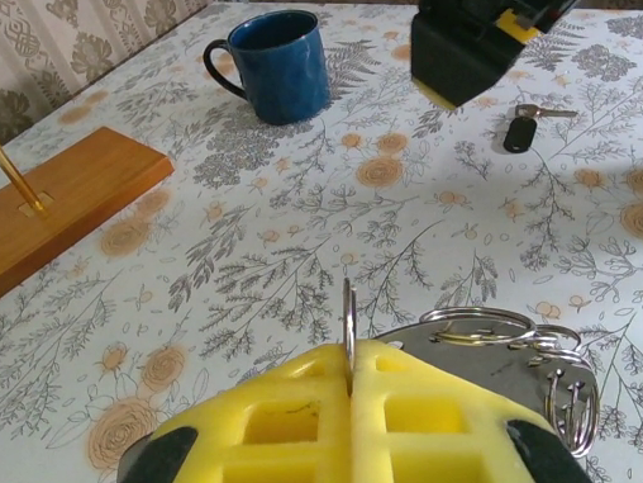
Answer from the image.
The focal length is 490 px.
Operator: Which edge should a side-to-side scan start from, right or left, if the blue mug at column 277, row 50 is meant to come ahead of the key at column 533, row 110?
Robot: left
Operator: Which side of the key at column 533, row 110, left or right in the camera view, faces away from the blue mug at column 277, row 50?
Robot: right
